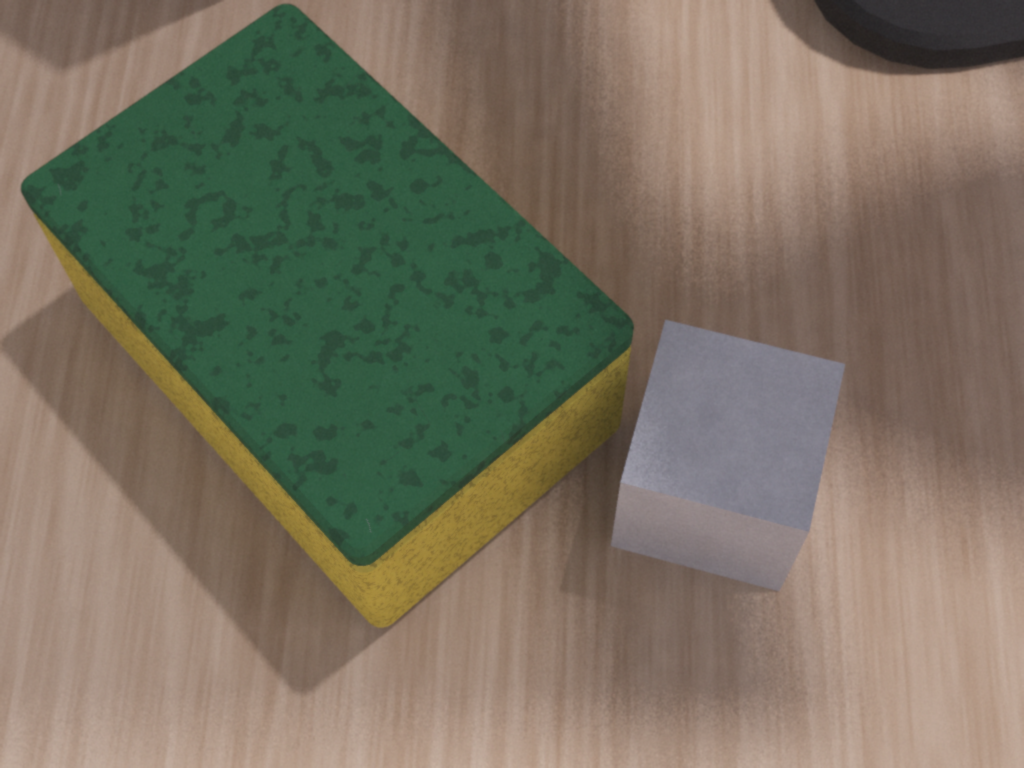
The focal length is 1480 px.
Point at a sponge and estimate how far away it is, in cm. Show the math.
Location: (337, 306)
Edge pixels: (158, 87), (530, 504)
Size in the image = √((530 - 158)² + (504 - 87)²) = 559 px
True size ≈ 9.5 cm
Distance = focal length × true size / size in the image = 1480 × 9.5 / 559 = 25.2 cm
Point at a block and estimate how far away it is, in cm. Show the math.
Location: (727, 455)
Edge pixels: (699, 569), (756, 342)
Size in the image = √((756 - 699)² + (569 - 342)²) = 234 px
True size ≈ 4.0 cm
Distance = focal length × true size / size in the image = 1480 × 4.0 / 234 = 25.3 cm
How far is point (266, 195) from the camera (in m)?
0.241
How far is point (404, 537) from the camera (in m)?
0.223
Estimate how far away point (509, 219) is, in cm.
23.8
